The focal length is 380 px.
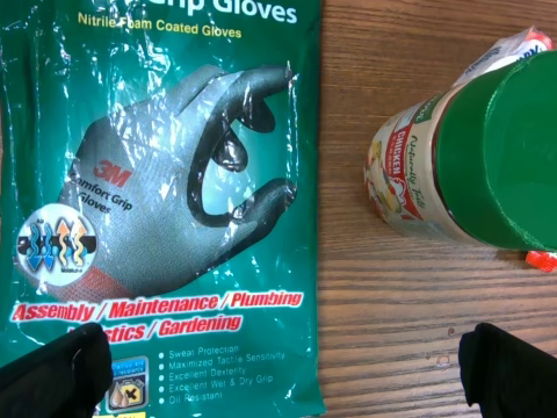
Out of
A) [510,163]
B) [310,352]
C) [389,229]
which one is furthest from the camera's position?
[389,229]

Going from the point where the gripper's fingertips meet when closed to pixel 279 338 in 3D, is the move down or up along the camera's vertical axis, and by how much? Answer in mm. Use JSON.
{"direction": "down", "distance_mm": 24}

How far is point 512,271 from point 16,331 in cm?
24.6

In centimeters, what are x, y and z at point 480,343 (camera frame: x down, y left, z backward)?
(3.3, -5.0, -9.0)

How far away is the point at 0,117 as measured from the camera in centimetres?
16.0

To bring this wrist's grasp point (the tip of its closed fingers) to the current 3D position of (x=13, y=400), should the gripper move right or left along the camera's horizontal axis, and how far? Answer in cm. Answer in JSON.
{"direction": "left", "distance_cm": 4.8}

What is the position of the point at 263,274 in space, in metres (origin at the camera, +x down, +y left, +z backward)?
(0.029, 0.006, -0.167)

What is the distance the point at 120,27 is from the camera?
15.3cm

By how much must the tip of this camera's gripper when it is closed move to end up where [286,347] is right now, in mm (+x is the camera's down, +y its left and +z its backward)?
(29, -1, -75)

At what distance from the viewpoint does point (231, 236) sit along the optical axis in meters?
0.164

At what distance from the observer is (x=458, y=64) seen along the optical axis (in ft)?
0.671

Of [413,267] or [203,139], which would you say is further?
[413,267]

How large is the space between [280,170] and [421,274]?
3.86 inches

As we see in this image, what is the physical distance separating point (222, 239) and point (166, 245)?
23 millimetres

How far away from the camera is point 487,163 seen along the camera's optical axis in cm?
11.2

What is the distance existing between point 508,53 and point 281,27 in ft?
0.380

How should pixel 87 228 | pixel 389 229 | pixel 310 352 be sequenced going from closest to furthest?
pixel 87 228
pixel 310 352
pixel 389 229

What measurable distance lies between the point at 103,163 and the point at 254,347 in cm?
10.0

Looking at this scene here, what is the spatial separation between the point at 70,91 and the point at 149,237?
0.065 meters

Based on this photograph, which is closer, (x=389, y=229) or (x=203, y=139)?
(x=203, y=139)

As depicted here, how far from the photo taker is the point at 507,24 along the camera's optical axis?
21.1 centimetres

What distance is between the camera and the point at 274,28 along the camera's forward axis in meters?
0.166

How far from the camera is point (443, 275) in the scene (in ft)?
0.666

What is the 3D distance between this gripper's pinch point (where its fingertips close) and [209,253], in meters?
0.075

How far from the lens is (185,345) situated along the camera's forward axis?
15.8 centimetres

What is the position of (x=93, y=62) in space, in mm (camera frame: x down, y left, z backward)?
(-59, 74, -151)
